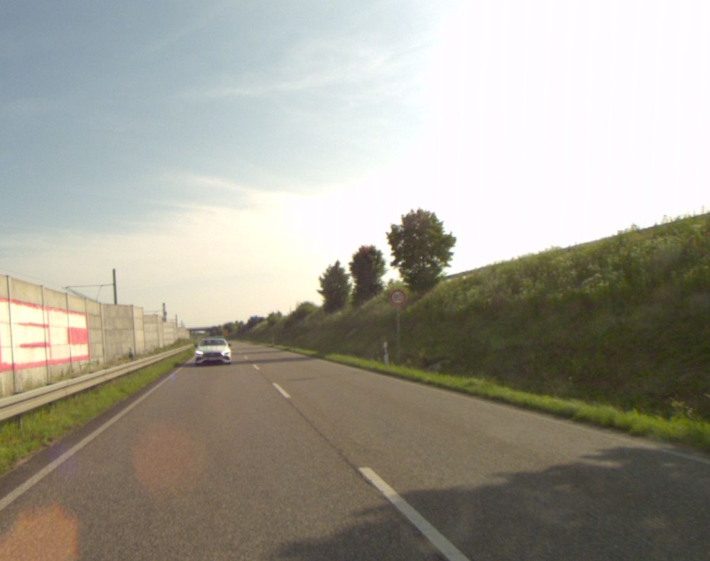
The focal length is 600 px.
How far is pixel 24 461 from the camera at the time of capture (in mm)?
7117

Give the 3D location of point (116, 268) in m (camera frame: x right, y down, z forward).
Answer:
(-20.82, -1.29, 50.74)

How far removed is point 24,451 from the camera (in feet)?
25.6

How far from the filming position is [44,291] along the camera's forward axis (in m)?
28.0

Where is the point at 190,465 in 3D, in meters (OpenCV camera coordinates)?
(-2.08, 2.36, 7.36)

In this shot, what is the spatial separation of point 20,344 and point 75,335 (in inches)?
398

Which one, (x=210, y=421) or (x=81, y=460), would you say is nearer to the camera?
(x=81, y=460)

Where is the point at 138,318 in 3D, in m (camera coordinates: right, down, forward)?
(-18.03, 3.00, 48.37)

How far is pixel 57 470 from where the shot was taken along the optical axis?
22.8 feet

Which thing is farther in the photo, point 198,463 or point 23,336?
point 23,336

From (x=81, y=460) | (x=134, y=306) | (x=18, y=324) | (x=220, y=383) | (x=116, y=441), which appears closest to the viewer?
(x=81, y=460)

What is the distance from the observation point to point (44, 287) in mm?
28020

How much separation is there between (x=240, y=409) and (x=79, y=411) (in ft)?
11.4

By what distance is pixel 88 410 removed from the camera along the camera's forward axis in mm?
12240

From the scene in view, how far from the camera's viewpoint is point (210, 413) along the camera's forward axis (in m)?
12.3

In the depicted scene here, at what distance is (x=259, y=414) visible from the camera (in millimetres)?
11918

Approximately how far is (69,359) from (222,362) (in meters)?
8.83

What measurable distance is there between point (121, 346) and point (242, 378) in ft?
89.7

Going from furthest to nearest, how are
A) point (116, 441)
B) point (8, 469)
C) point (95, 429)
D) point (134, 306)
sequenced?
point (134, 306) → point (95, 429) → point (116, 441) → point (8, 469)

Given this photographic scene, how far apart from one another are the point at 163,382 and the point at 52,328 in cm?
1240

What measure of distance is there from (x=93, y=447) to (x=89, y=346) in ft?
103

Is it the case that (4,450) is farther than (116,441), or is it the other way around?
(116,441)

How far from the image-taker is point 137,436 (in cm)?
950
